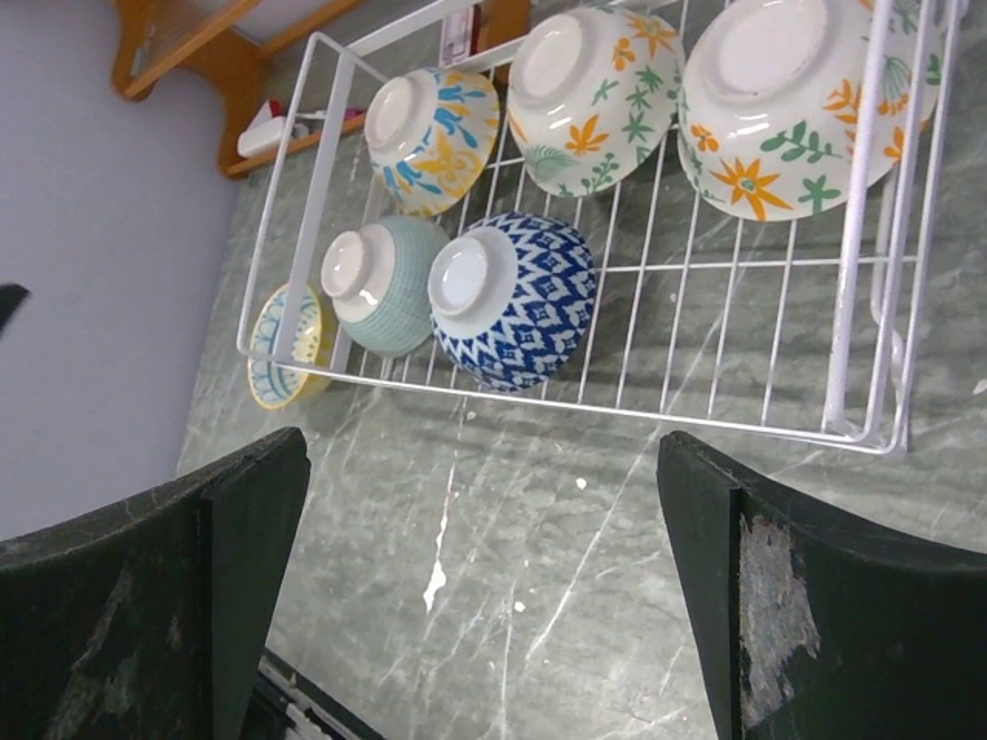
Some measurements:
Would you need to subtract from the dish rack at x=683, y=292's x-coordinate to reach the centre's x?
yes

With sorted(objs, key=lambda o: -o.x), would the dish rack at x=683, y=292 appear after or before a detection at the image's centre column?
before

